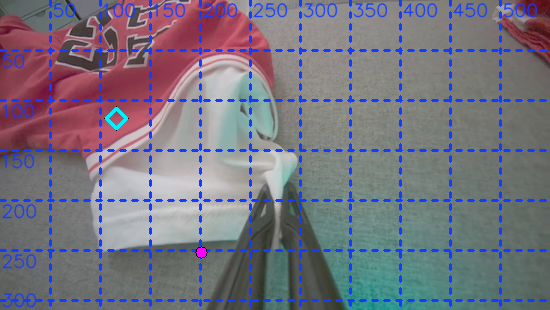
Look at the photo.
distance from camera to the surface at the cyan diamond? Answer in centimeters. About 15.1 cm
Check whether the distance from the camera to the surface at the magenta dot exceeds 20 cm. No
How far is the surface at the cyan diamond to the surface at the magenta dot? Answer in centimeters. About 12.1 cm
